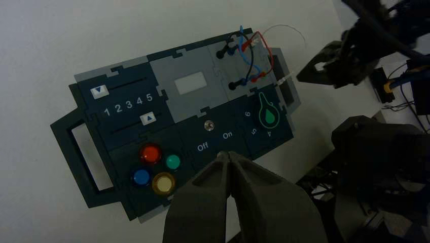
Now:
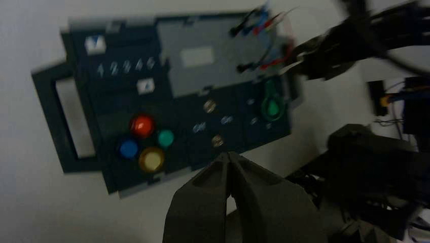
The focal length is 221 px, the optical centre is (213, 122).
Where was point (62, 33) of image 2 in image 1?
[70, 85]
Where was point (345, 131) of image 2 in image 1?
[348, 125]
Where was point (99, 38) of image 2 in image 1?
[101, 86]
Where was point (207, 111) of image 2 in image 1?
[208, 129]
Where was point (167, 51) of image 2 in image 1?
[162, 83]
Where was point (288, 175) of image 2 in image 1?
[302, 177]
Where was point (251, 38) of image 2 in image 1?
[237, 57]
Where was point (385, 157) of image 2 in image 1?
[391, 144]
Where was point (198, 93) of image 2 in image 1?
[197, 115]
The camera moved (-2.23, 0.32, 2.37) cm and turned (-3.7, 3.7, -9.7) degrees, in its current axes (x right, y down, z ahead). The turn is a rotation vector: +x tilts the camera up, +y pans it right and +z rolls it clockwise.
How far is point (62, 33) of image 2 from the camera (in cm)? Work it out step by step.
In image 1: (70, 85)
Lens distortion: small
With the camera's turn undone = (70, 85) rotated by (3.7, -3.7, 9.7) degrees = (56, 42)
Parallax in y = 42 - 33 = 9 px, too small to triangulate
Estimated depth ~ 23.9 cm
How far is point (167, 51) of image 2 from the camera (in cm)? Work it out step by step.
In image 1: (162, 83)
Lens distortion: small
With the camera's turn undone = (162, 83) rotated by (3.7, -3.7, 9.7) degrees = (155, 58)
Parallax in x = 155 - 167 = -12 px
Pixels from centre = 155 - 213 = -58 px
Depth = (focal length * move right - pixels from centre * move ahead) / parallax = (221 * (-2.23) - (-58) * 2.37) / (-12) = (-492.83 - (-137.46)) / (-12) = -355.37 / (-12) = 29.6 cm
